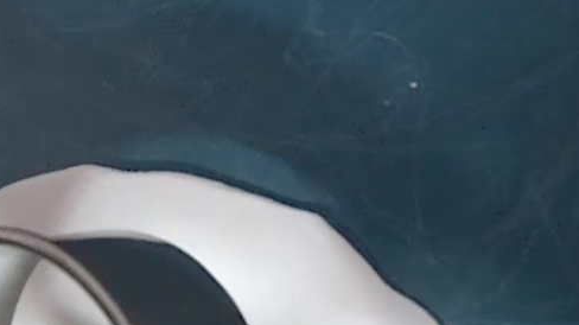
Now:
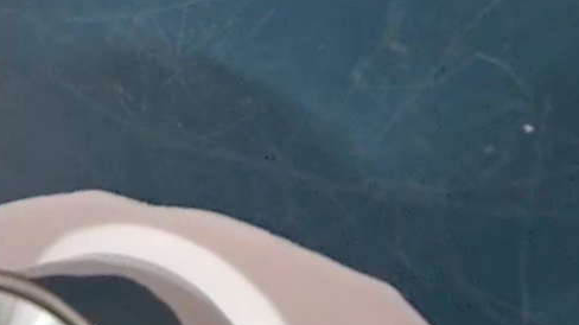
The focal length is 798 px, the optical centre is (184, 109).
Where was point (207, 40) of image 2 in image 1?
[171, 38]
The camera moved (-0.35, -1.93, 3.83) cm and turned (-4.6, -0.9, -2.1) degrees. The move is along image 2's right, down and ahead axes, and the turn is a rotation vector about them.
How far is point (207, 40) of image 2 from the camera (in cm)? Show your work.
Match in image 1: (171, 38)
Lens distortion: small
Corrected for the turn = (171, 38) rotated by (4.6, 0.9, 2.1) degrees = (187, -27)
Disparity in y = -27 − 40 = -67 px
Pixels from centre = -27 − 109 = -136 px
Depth = (focal length × move down − pixels from centre × move ahead) / disparity = (798 × (-1.93) − (-136) × 3.83) / (-67) = (-1540.14 − (-520.88)) / (-67) = -1019.26 / (-67) = 15.2 cm
